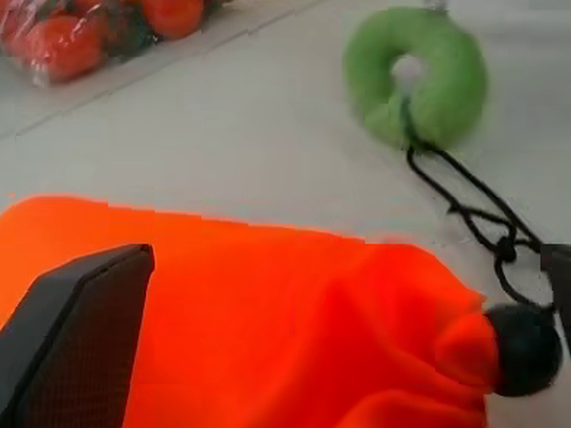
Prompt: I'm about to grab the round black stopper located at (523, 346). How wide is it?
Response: about 11 mm

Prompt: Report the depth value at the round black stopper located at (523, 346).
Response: about 93 mm

